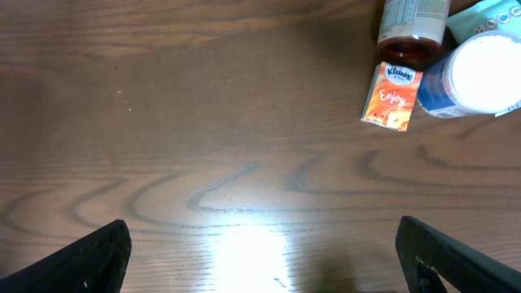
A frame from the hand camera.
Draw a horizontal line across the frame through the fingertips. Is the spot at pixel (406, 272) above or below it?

below

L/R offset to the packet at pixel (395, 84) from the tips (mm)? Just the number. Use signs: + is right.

160

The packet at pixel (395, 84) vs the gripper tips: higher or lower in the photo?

higher

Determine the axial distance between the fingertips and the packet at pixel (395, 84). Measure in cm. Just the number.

24.1

